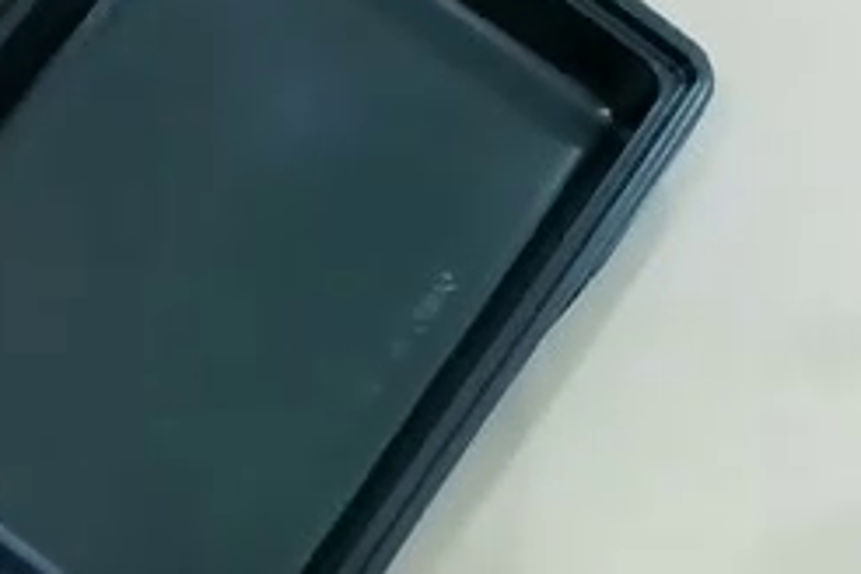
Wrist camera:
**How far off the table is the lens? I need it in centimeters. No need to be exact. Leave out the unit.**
28

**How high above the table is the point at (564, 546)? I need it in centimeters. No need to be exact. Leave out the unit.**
0

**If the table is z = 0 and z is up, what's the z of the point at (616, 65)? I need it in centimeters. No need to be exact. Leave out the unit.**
2

